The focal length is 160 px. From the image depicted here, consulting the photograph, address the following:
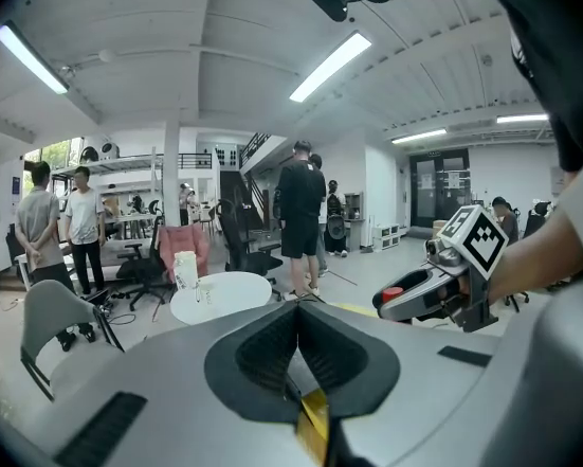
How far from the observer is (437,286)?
0.153m

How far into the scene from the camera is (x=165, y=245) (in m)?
1.827

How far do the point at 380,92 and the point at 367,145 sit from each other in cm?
133.1

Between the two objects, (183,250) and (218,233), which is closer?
(183,250)

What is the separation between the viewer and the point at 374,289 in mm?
1974

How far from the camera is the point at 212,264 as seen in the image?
112.37 inches

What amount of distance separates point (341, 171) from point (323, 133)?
105.6cm

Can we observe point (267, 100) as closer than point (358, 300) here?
No

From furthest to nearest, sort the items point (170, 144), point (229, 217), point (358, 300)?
point (170, 144) > point (358, 300) > point (229, 217)

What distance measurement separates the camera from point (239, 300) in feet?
2.299

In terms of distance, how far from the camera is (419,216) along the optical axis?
14.317ft

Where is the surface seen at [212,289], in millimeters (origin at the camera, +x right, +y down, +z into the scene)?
(-290, 208, 543)

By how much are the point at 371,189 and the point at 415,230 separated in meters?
2.679

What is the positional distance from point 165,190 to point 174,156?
0.599m

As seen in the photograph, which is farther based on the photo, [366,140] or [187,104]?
[366,140]

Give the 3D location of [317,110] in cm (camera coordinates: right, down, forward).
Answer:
(46.2, -216.7, 235.4)

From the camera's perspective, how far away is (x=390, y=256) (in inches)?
117.49

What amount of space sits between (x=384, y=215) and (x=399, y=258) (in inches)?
50.39

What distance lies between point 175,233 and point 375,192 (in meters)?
3.974

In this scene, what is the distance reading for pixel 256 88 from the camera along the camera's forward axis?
1856 millimetres

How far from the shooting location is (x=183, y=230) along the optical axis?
213.3cm

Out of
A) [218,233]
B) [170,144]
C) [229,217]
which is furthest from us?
[218,233]

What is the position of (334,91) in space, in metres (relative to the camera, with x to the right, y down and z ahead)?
(0.565, -1.856, 1.611)
